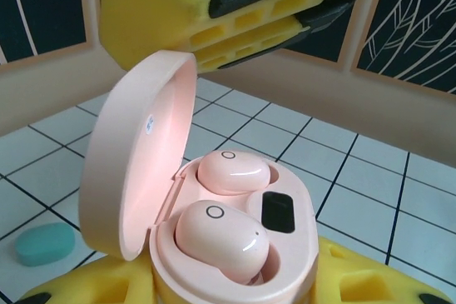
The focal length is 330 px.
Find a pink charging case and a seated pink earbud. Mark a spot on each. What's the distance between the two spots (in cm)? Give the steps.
Pink charging case: at (136, 192), depth ~ 7.8 cm
Seated pink earbud: at (216, 234), depth ~ 6.8 cm
Offset in the image plane ~ 2.0 cm
Depth offset = 7.8 - 6.8 = 1.0 cm
Total distance = sqrt(offset in the image plane**2 + depth offset**2) = sqrt(2.0**2 + 1.0**2) = 2.2 cm
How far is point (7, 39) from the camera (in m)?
0.514
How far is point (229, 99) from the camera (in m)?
0.748
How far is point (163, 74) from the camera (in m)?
0.067
